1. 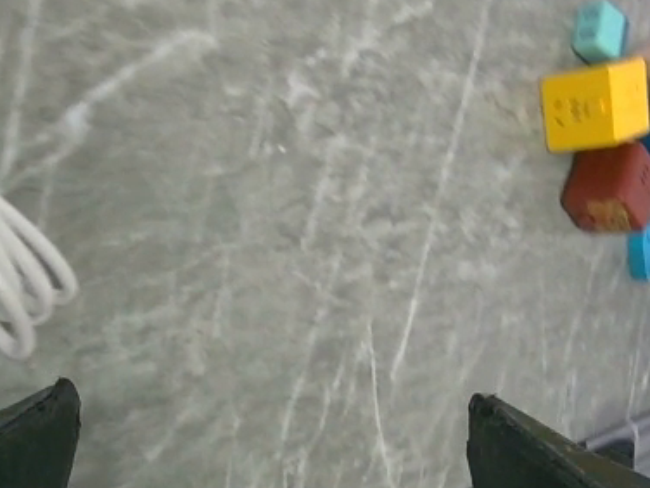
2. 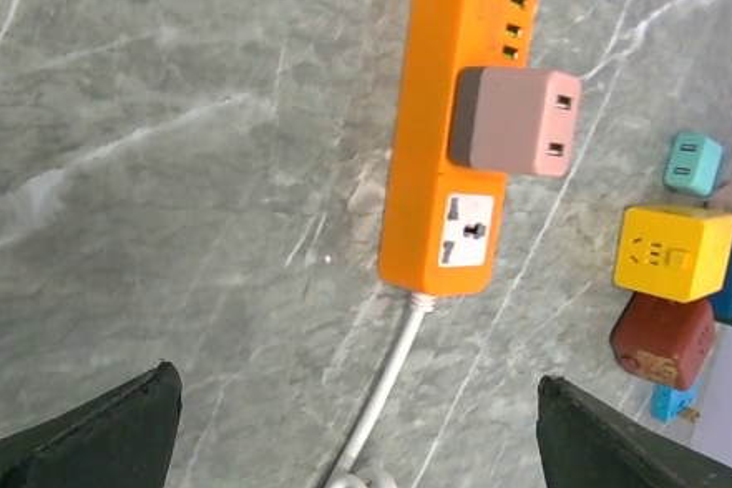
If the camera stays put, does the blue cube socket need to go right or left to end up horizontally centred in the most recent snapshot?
Left
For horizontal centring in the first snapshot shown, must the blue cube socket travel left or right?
Left
